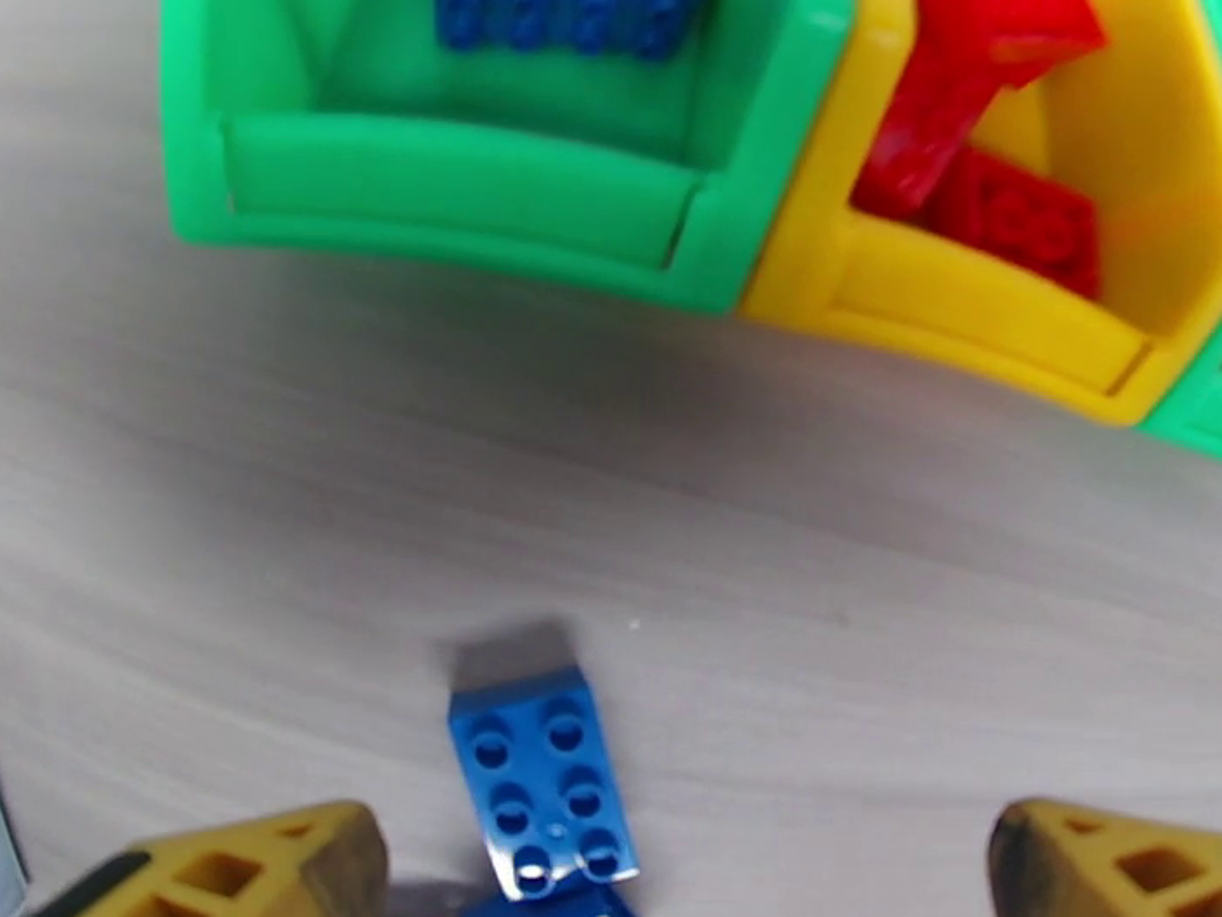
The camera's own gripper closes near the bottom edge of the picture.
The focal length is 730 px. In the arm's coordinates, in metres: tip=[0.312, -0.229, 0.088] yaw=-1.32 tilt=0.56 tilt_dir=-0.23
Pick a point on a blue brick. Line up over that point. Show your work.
Blue brick: pixel (526, 737)
Where the gripper would land: (599, 738)
Error right in the image ≈ -0.015 m
Error up in the image ≈ 0.001 m
Image right, in the arm's axes = (cos(yaw), sin(yaw)) = (cos(-1.32), sin(-1.32)) = (0.248, -0.969)
Image up, in the arm's axes = (-sin(yaw), cos(yaw)) = (0.969, 0.248)
Move = error right × image right + error up × image up = -0.015 × (0.248, -0.969) + 0.001 × (0.969, 0.248) = (-0.003, 0.015) m
Goal = tip + move = (0.312, -0.229) + (-0.003, 0.015) = (0.309, -0.214) m
Distance to move = √((-0.003)² + 0.015²) = 0.015 m
Already lined up (within 0.02 m)? 0.015 < 0.02, so yes
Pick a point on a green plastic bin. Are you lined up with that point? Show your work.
Green plastic bin: pixel (325, 125)
Where the gripper would land: (599, 738)
Error right in the image ≈ -0.059 m
Error up in the image ≈ 0.116 m
Image right, in the arm's axes = (cos(yaw), sin(yaw)) = (cos(-1.32), sin(-1.32)) = (0.248, -0.969)
Image up, in the arm's axes = (-sin(yaw), cos(yaw)) = (0.969, 0.248)
Move = error right × image right + error up × image up = -0.059 × (0.248, -0.969) + 0.116 × (0.969, 0.248) = (0.098, 0.086) m
Goal = tip + move = (0.312, -0.229) + (0.098, 0.086) = (0.410, -0.143) m
Distance to move = √(0.098² + 0.086²) = 0.130 m
Lined up (within 0.02 m)? 0.130 ≥ 0.02, so no
